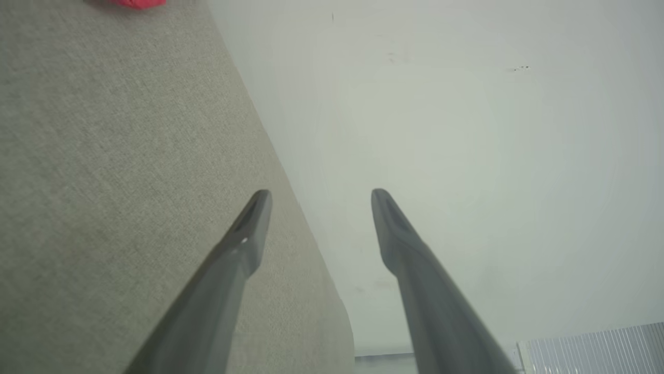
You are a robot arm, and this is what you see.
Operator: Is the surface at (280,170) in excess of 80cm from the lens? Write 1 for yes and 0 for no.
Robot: 0
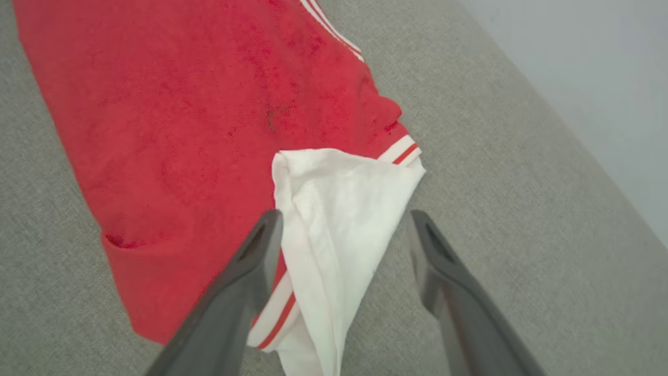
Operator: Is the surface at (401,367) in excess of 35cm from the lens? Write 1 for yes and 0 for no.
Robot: 0
